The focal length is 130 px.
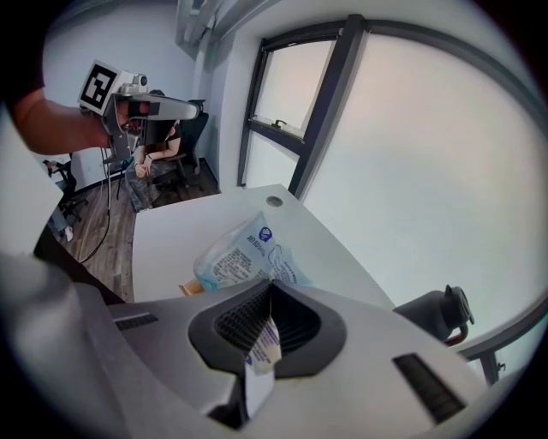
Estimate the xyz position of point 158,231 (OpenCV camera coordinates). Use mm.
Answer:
(-317, 35, 293)

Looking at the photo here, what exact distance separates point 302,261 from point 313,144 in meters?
0.642

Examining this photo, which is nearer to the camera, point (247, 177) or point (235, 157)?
point (235, 157)

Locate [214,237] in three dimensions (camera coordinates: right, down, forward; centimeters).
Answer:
(-15.7, 5.0, 33.3)

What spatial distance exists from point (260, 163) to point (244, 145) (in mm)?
332

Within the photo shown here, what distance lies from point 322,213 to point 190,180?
178.6cm

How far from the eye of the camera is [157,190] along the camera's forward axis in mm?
1296

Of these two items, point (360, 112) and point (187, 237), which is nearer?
point (187, 237)

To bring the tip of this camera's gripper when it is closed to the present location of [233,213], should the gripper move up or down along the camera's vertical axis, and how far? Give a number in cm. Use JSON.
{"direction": "up", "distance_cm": 7.1}

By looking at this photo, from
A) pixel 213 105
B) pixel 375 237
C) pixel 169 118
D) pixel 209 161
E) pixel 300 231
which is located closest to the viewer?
pixel 169 118

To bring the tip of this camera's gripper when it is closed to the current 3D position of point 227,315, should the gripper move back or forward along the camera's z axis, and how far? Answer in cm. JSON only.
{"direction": "back", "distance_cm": 4.7}

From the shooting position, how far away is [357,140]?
528 millimetres

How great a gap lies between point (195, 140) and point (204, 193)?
26.11 inches

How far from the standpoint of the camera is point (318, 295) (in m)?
0.078

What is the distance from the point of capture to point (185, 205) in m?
0.378

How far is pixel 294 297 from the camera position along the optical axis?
0.076 meters

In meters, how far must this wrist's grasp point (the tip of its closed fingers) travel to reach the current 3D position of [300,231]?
0.328

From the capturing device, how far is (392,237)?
50.3 centimetres

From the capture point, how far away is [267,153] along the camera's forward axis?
1139mm

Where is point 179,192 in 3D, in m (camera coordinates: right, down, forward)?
(-1.160, -0.325, 1.399)

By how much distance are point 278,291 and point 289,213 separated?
39.3 cm

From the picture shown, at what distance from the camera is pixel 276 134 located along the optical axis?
0.915 m

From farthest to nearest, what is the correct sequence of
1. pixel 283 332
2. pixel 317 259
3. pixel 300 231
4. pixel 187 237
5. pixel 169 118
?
1. pixel 300 231
2. pixel 317 259
3. pixel 187 237
4. pixel 169 118
5. pixel 283 332

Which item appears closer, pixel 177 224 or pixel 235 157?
pixel 177 224

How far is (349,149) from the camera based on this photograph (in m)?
0.578

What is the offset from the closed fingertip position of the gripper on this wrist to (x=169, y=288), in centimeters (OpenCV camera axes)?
(-21.4, 9.7, 10.7)

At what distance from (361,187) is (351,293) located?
52.8cm
